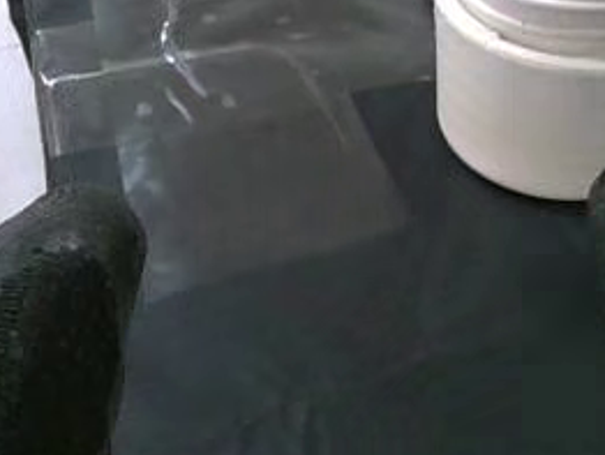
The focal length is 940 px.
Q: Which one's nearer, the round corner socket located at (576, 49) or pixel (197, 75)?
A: the round corner socket located at (576, 49)
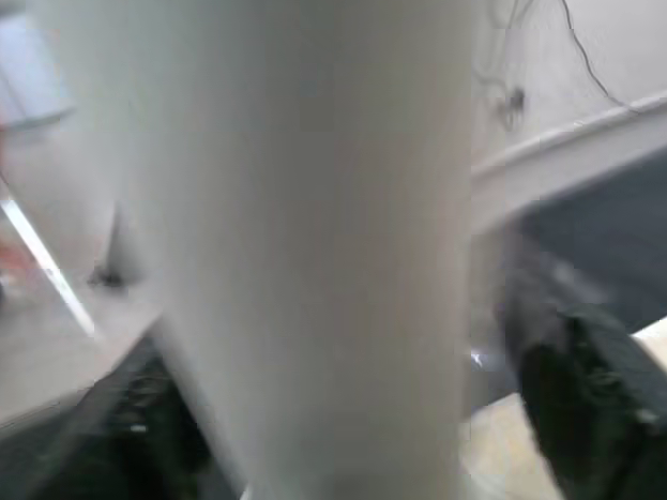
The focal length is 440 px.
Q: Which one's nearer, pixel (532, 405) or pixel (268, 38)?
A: pixel (268, 38)
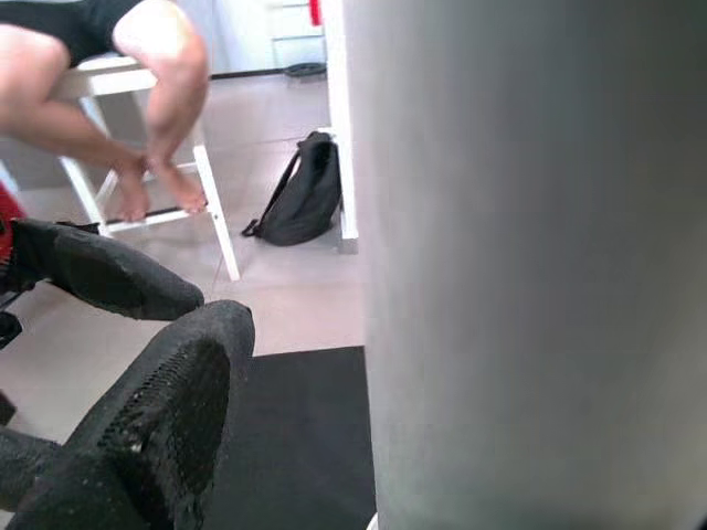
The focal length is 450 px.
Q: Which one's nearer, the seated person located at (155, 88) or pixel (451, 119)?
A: pixel (451, 119)
